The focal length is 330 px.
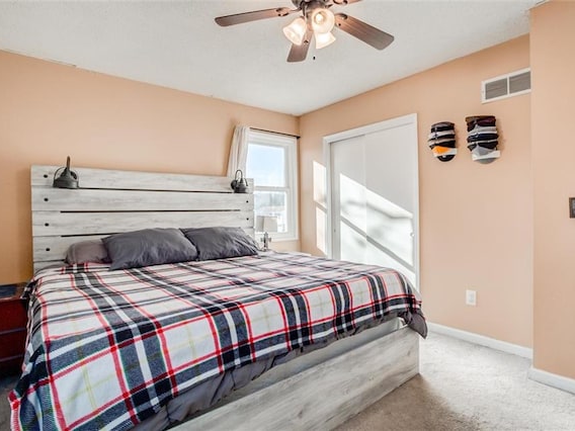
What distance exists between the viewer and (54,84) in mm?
2986

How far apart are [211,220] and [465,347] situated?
2741mm

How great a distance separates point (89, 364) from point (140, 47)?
2.48m

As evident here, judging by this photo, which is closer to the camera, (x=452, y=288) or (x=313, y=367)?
(x=313, y=367)

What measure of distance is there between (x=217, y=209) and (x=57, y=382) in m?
2.74

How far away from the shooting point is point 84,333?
120 cm

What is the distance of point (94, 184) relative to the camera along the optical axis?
3.06 meters

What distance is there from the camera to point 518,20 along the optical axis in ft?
7.55

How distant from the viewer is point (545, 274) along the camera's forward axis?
2095mm

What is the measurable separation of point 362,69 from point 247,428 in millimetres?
3007

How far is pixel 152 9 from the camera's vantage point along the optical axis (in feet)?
7.27

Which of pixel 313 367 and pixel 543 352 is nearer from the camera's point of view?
pixel 313 367

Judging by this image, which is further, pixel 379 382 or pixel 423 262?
pixel 423 262

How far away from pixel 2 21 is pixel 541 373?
14.3 feet

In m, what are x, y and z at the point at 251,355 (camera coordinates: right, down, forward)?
(-0.15, 0.61, 1.45)

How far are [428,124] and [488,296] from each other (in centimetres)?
165

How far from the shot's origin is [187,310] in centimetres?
142

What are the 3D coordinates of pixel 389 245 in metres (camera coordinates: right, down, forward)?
(1.11, 0.33, 3.57)

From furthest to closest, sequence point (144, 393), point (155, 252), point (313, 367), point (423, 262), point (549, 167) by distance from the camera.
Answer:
point (423, 262) > point (155, 252) > point (549, 167) > point (313, 367) > point (144, 393)

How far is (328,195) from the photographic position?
4.26 metres

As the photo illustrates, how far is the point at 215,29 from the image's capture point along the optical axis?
245 cm

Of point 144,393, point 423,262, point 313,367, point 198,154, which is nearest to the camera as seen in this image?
point 144,393

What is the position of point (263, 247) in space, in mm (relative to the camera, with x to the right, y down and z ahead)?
(-270, 369, 3842)
